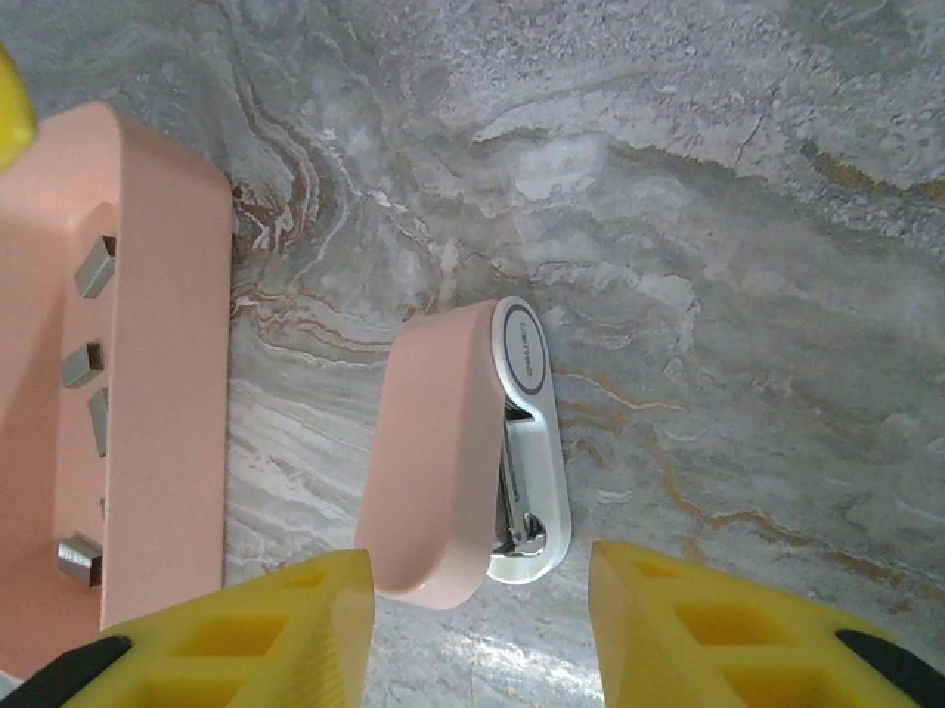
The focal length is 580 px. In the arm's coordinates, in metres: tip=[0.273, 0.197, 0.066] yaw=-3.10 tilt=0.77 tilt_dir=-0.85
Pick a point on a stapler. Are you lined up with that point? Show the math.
Stapler: at (464, 505)
Spot straight below the gripper: (591, 525)
Offset right in the picture ≈ -0.008 m
Offset up in the picture ≈ 0.009 m
Picture right, in the arm's axes = (cos(yaw), sin(yaw)) = (cos(-3.10), sin(-3.10)) = (-0.999, -0.042)
Picture up, in the arm's axes = (-sin(yaw), cos(yaw)) = (0.042, -0.999)
Move = offset right × picture right + offset up × picture up = -0.008 × (-0.999, -0.042) + 0.009 × (0.042, -0.999) = (0.008, -0.009) m
New position = tip + move = (0.273, 0.197) + (0.008, -0.009) = (0.281, 0.188) m
Distance to move = √(0.008² + (-0.009)²) = 0.012 m
Lined up (within 0.02 m)? 0.012 < 0.02, so yes
